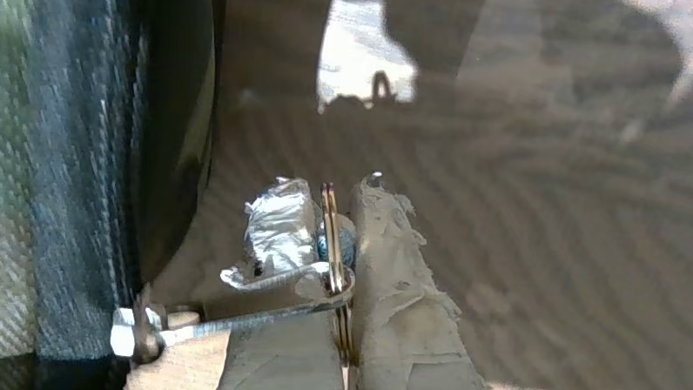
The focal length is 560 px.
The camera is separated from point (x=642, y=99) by 233 millimetres.
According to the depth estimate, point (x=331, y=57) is 214 millimetres from the camera.
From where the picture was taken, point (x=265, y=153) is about 227 millimetres away.
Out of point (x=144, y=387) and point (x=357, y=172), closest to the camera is point (x=357, y=172).
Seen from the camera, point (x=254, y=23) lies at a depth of 208 millimetres.
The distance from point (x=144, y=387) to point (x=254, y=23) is 186 millimetres.
